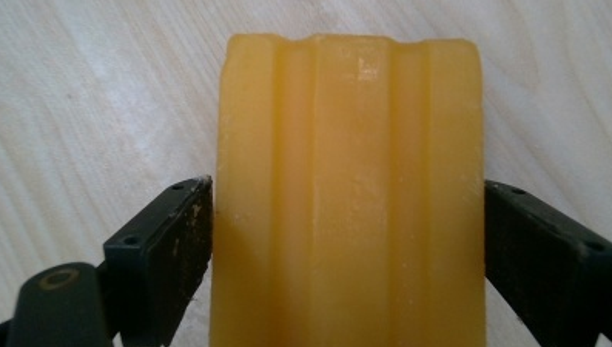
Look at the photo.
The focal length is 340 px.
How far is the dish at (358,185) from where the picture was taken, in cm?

not in this picture

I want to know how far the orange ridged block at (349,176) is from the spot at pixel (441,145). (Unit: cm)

around 2.3 cm

